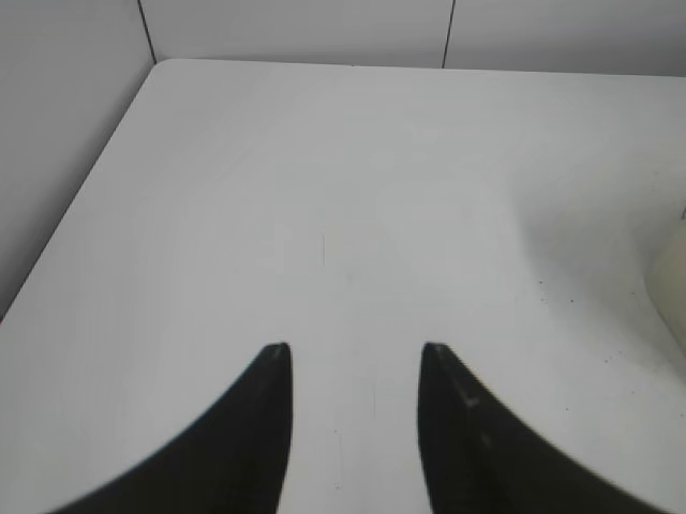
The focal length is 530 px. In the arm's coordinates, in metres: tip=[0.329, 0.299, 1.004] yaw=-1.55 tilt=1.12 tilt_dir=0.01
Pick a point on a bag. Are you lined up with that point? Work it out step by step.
Bag: at (676, 277)
Spot straight below the gripper: below the image
Gap right in the image ≈ 0.253 m
Gap up in the image ≈ 0.200 m
Image right, in the arm's axes = (cos(yaw), sin(yaw)) = (cos(-1.55), sin(-1.55)) = (0.021, -1.000)
Image up, in the arm's axes = (-sin(yaw), cos(yaw)) = (1.000, 0.021)
Move = gap right × image right + gap up × image up = 0.253 × (0.021, -1.000) + 0.200 × (1.000, 0.021) = (0.205, -0.249) m
Goal = tip + move = (0.329, 0.299) + (0.205, -0.249) = (0.534, 0.050) m
Distance to move = √(0.205² + (-0.249)²) = 0.323 m
Lined up (within 0.02 m)? 0.323 ≥ 0.02, so no
